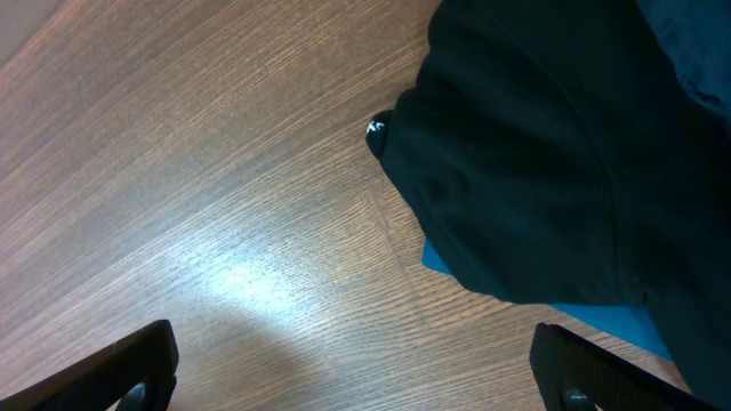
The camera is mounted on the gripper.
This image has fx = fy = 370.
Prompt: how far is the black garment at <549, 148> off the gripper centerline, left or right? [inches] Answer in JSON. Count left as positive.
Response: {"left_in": -3.8}

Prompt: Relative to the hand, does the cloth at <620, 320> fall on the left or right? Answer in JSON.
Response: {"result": "right"}

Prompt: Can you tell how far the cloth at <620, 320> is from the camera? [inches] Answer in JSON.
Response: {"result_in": 7.6}

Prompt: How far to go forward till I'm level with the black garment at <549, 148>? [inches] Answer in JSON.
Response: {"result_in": 4.4}

